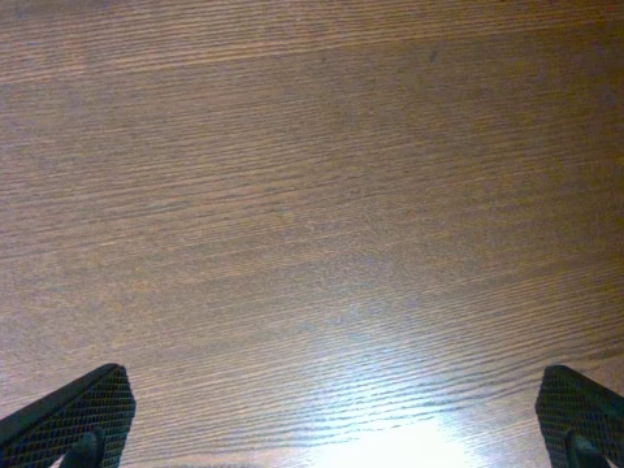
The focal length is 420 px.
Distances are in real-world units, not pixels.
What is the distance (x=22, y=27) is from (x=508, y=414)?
16.68 inches

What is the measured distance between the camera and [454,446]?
0.310m

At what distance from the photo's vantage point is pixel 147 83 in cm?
27.3

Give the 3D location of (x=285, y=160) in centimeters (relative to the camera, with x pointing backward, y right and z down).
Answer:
(-28.7, -1.8, -5.0)

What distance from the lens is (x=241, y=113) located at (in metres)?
0.282

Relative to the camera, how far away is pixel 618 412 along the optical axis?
0.222ft

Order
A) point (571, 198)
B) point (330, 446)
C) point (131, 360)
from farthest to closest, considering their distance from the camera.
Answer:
point (571, 198) → point (330, 446) → point (131, 360)

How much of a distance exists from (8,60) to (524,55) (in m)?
0.349

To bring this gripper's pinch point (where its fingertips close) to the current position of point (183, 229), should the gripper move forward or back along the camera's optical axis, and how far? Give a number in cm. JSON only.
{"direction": "forward", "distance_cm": 18.4}

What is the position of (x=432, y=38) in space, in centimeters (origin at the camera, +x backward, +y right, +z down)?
(-29.9, 8.7, -14.1)

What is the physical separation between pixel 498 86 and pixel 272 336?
246 millimetres

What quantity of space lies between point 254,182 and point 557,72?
24.7 centimetres

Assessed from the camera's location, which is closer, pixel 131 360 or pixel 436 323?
pixel 131 360

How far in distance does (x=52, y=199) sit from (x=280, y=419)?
20.4 centimetres

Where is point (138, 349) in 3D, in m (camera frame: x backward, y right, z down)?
(-0.277, -0.111, 0.074)

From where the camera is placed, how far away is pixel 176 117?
0.905 feet

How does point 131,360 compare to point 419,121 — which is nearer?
point 131,360

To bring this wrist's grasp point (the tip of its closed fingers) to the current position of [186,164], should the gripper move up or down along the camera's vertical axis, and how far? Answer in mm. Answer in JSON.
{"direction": "up", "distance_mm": 80}

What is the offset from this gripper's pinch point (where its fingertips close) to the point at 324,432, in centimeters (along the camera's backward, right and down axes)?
(-20.1, 0.4, 10.5)

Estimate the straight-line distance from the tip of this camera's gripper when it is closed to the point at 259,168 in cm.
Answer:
20.9

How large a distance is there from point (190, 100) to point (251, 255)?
108mm

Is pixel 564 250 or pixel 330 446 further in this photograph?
pixel 564 250

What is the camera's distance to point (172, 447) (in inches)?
11.07

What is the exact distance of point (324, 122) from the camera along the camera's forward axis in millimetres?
290

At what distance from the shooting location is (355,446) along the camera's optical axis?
299 millimetres

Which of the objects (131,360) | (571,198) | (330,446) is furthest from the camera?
(571,198)

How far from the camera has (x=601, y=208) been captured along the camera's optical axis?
1.060 ft
